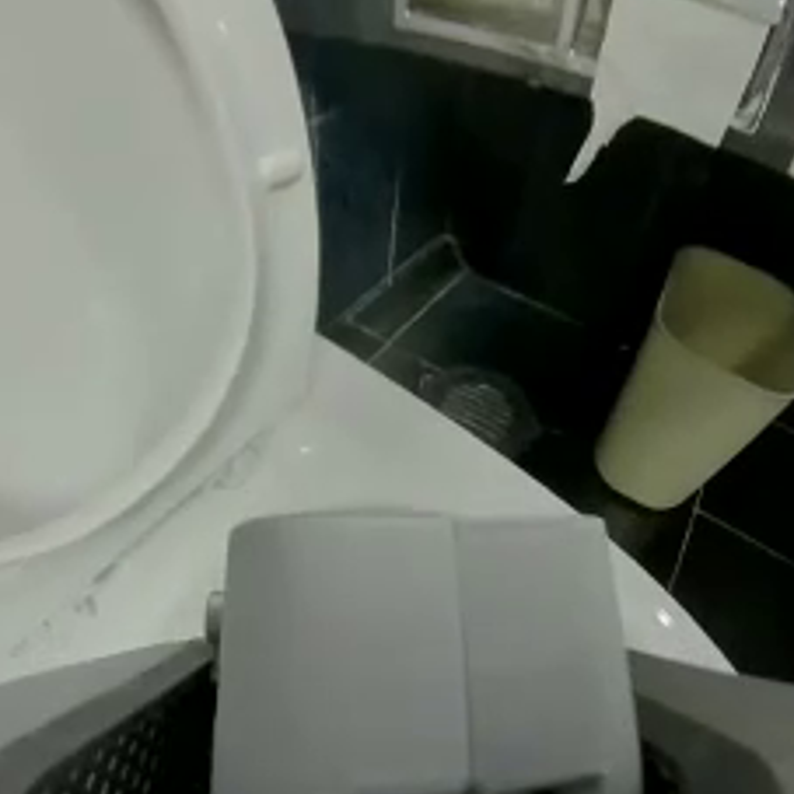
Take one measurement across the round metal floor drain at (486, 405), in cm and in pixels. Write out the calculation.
True size ≈ 20.1 cm
Endpoints: (438, 371), (532, 437)
Apparent size = √((532 − 438)² + (437 − 371)²) = 115 px
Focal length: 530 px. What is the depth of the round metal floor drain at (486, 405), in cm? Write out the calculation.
Depth = focal length × true size / apparent size = 530 × 20.1 / 115 = 92.6 cm
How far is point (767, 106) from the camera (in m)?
0.284
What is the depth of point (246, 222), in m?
0.228
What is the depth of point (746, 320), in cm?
69.5
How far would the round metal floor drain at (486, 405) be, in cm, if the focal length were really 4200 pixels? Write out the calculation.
Depth = focal length × true size / apparent size = 4200 × 20.1 / 115 = 734.1 cm
